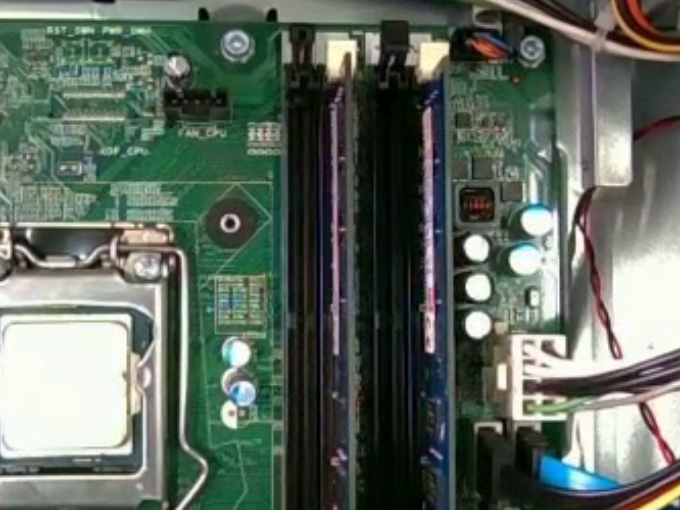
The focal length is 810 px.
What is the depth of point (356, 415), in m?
0.189
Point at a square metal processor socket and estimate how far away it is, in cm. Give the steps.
Location: (64, 366)
Opposite edges: (63, 313), (63, 455)
Size in pixels = 455 - 313 = 142 px
Physical size ≈ 3.3 cm
Depth = focal length × physical size / size in pixels = 810 × 3.3 / 142 = 18.8 cm
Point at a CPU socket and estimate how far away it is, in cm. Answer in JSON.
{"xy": [68, 300], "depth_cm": 18.7}
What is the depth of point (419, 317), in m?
0.185
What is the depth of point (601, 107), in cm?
20.6
